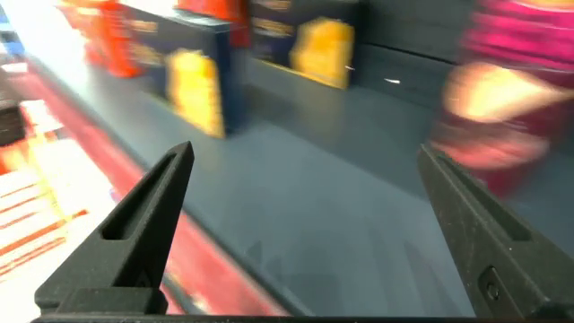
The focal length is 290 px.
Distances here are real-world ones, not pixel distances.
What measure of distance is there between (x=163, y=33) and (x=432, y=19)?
0.802ft

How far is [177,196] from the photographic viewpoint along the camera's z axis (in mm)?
104

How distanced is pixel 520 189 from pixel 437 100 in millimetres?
122

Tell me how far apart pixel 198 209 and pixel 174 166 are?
111mm

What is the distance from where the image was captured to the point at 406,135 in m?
0.269

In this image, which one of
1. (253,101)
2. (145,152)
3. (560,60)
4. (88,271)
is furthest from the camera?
(253,101)

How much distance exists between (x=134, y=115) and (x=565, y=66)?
336mm

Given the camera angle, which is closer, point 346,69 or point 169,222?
point 169,222

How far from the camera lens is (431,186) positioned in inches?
4.38

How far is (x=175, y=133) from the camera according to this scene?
0.275m

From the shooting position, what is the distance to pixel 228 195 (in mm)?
216

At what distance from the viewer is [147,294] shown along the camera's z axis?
0.060 metres

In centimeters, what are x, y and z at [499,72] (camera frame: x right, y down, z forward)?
(12.3, -5.1, 16.7)

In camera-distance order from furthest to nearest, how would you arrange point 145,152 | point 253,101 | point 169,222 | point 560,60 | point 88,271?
point 253,101
point 145,152
point 560,60
point 169,222
point 88,271

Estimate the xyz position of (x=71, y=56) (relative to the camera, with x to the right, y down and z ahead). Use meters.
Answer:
(-0.314, -0.152, 0.424)

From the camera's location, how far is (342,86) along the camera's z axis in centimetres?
33.9

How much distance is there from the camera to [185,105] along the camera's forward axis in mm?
280

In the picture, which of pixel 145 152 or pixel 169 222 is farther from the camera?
pixel 145 152

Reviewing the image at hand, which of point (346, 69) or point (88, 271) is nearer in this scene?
point (88, 271)

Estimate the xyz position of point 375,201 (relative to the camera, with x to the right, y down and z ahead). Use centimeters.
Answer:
(6.4, 2.9, 21.0)

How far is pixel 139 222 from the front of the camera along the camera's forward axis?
0.262ft

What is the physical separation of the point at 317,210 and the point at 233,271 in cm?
6.8

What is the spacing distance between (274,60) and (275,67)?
0.056ft
